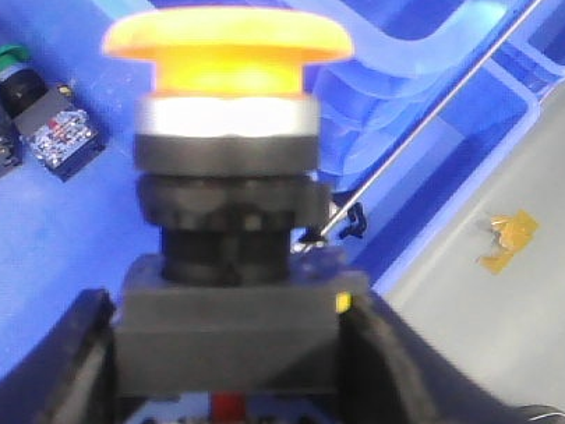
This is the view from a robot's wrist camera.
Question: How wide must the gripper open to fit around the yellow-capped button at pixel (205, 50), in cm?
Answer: 1.2 centimeters.

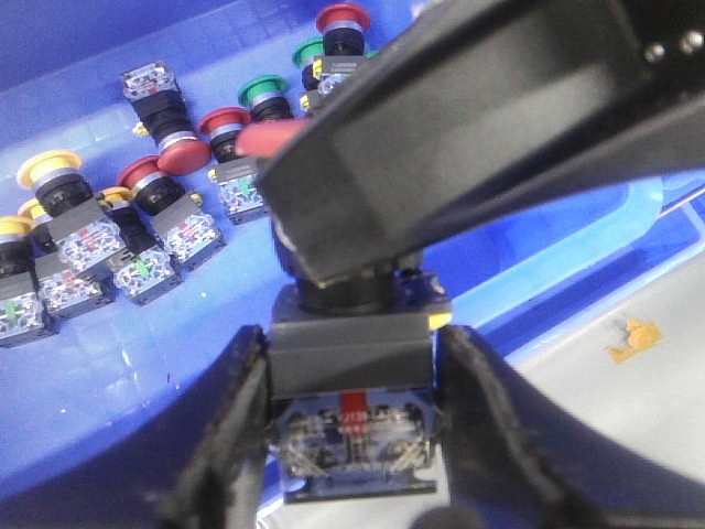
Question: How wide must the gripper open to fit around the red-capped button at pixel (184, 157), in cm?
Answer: 3.4 centimeters.

